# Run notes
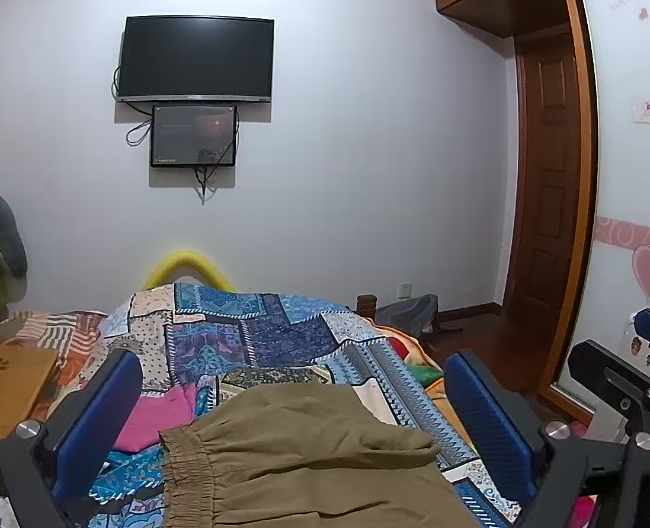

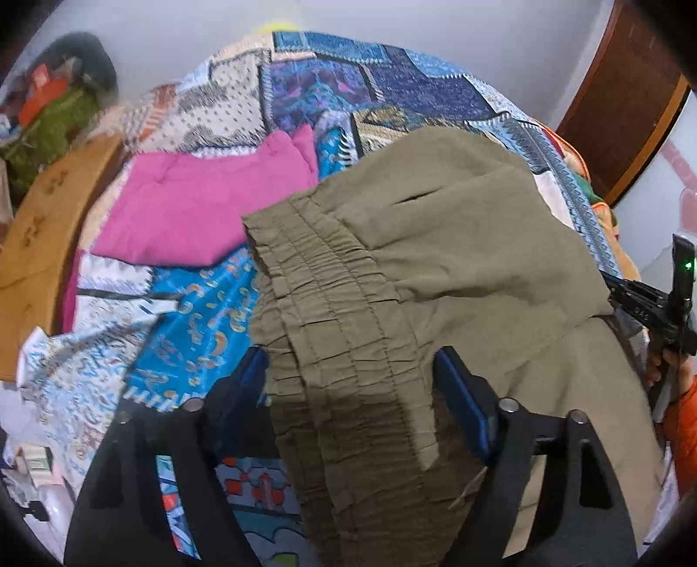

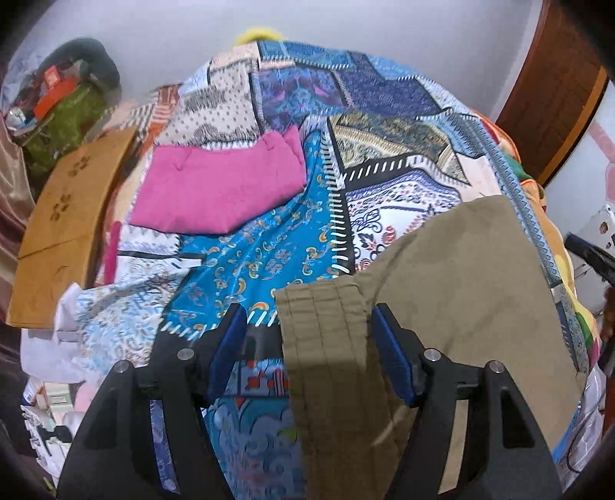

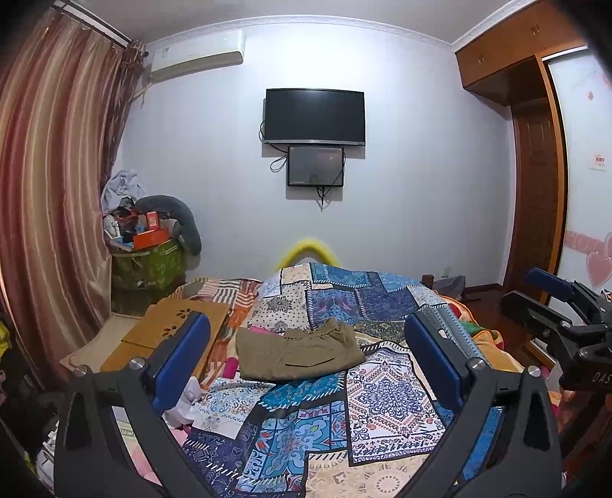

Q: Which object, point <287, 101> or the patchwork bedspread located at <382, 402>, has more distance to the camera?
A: Point <287, 101>
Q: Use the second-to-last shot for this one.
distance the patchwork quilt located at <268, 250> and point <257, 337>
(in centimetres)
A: 9.0 cm
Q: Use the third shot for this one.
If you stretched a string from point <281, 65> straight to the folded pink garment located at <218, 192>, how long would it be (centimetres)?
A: 38.3 cm
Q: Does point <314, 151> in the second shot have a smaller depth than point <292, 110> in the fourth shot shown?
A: Yes
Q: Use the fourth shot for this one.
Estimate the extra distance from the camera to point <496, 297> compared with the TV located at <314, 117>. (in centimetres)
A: 32.3 cm
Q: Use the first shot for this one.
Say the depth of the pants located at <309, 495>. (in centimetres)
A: 35.5 cm
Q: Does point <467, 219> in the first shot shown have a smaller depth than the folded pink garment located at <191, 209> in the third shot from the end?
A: No
